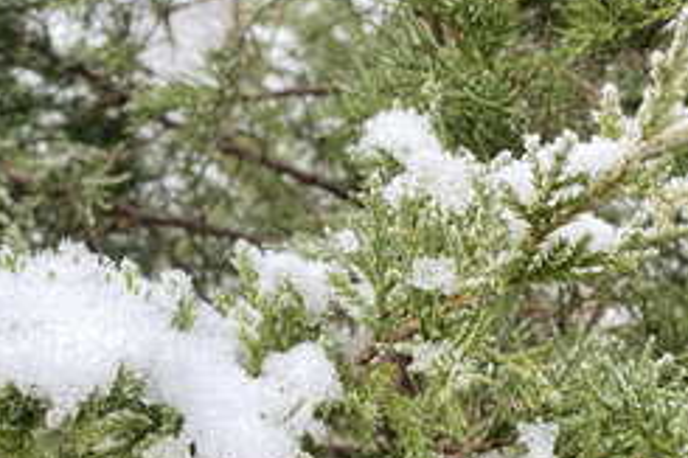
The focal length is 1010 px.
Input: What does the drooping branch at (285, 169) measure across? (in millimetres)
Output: 8 mm
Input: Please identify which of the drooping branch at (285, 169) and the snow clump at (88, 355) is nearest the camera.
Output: the snow clump
